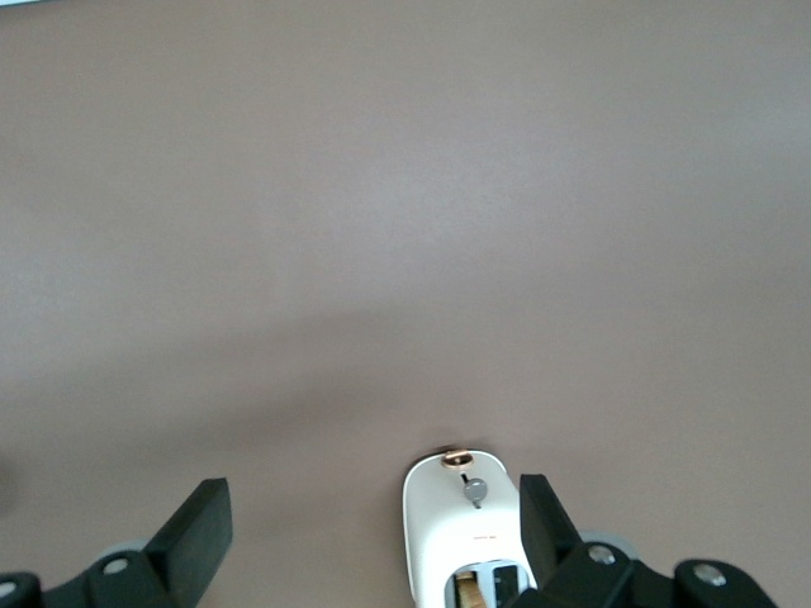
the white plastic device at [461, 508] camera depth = 52.5 centimetres.
